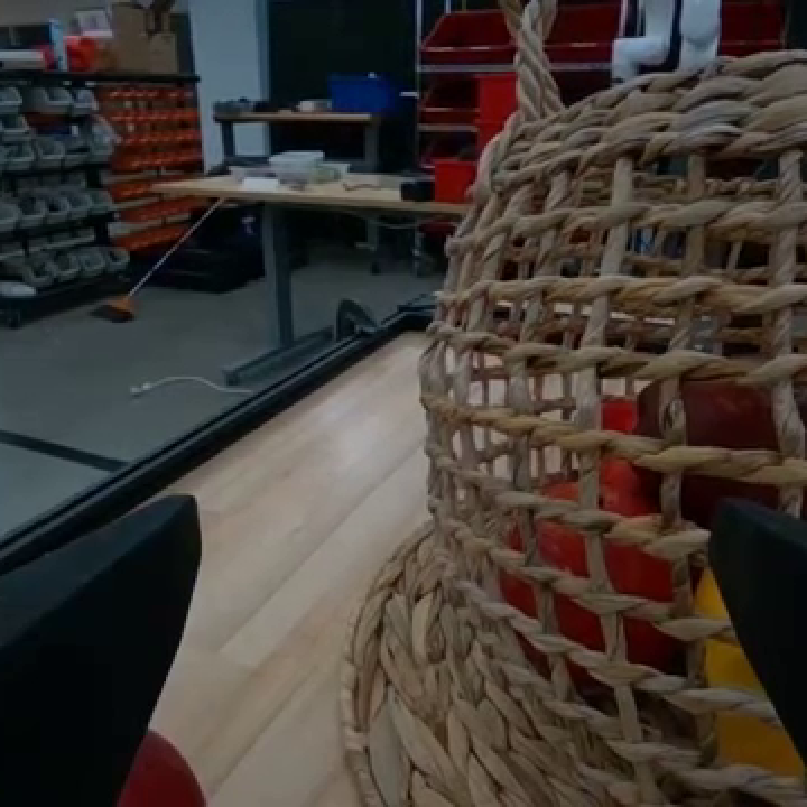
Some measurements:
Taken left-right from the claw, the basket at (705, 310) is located 7 centimeters right.
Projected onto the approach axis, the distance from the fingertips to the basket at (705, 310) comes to 9 centimeters.
